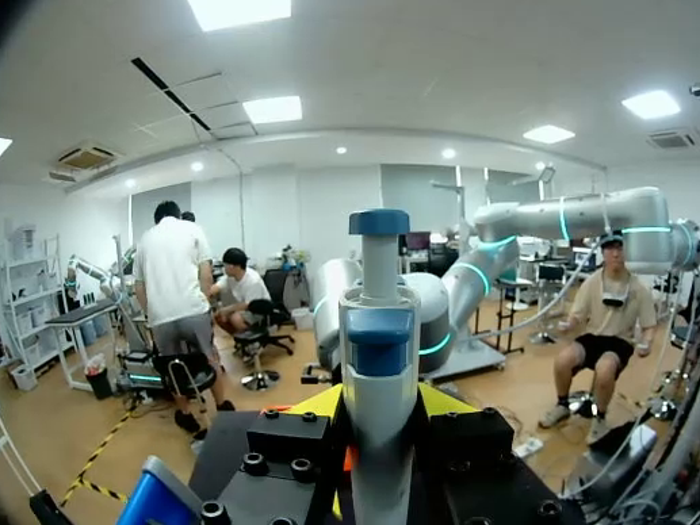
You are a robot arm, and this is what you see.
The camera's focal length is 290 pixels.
[request] Can you tell how far pixel [132, 232] is from the camera?
[reply] around 4.81 m
[request] For the log: distance between pixel [276, 328] and pixel [160, 138]?
[reply] around 2.93 m
[request] From the camera's viewpoint, is pixel [489, 61] closer in than pixel [567, 144]? Reply YES or NO.
[reply] YES
[request] If I'm looking through this camera, how far away is pixel [238, 77]?
[reply] around 1.96 m
